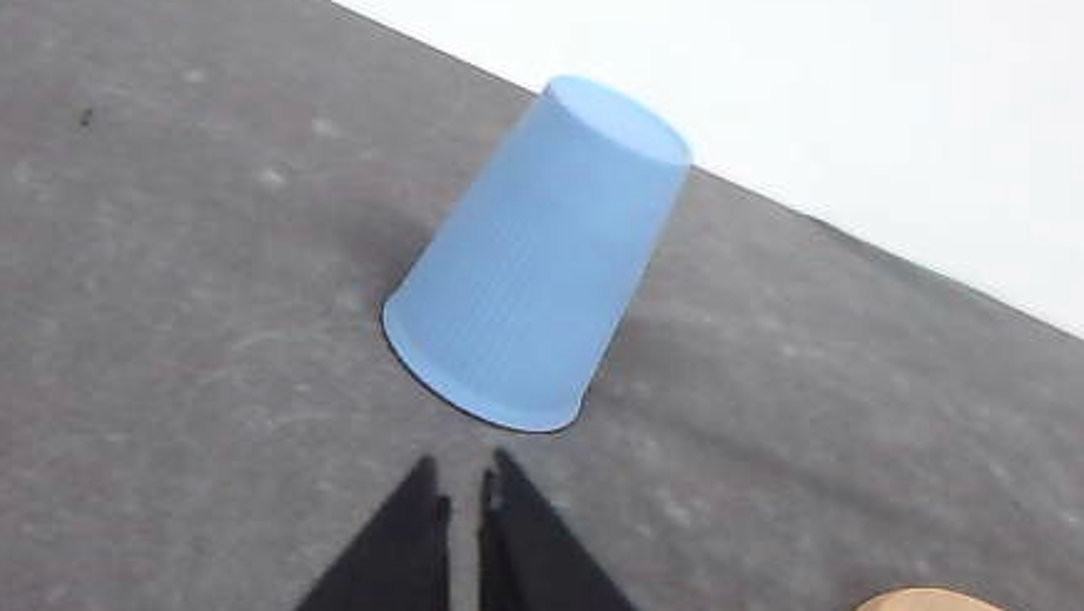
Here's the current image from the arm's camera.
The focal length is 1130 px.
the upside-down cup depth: 38.2 cm
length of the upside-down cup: 12.5 cm
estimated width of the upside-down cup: 7.0 cm
